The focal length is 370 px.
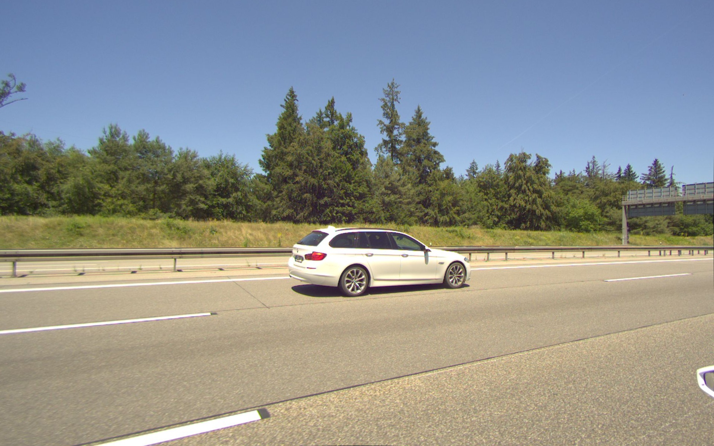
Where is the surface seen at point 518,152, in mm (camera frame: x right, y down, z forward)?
(33149, -14575, 76332)

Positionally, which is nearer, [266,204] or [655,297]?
[655,297]

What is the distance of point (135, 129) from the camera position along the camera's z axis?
48335 mm

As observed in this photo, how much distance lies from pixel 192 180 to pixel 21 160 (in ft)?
58.5

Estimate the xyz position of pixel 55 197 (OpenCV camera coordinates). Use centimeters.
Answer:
(-3333, -299, 4018)

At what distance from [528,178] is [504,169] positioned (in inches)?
217

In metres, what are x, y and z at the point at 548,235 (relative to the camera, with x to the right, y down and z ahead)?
(28.80, 1.44, 55.76)

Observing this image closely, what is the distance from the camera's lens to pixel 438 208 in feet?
242

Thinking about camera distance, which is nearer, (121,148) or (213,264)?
(213,264)

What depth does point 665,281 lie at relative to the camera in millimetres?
11167

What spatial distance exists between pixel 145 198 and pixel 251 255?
47078 millimetres

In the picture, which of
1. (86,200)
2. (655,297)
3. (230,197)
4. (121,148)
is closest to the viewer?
(655,297)

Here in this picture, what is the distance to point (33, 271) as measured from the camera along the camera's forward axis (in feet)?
34.2

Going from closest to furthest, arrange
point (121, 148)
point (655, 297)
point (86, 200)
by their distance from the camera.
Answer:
point (655, 297) < point (86, 200) < point (121, 148)

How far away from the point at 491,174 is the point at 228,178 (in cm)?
5397

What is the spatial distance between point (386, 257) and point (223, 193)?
5717cm

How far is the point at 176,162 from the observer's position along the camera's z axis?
5140 centimetres

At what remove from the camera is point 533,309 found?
268 inches

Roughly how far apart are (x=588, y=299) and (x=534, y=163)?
77.7m

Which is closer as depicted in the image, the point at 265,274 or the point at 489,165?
the point at 265,274

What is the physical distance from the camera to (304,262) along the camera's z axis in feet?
24.5

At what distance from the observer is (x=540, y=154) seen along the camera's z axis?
250 feet

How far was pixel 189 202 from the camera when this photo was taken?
53.3 m
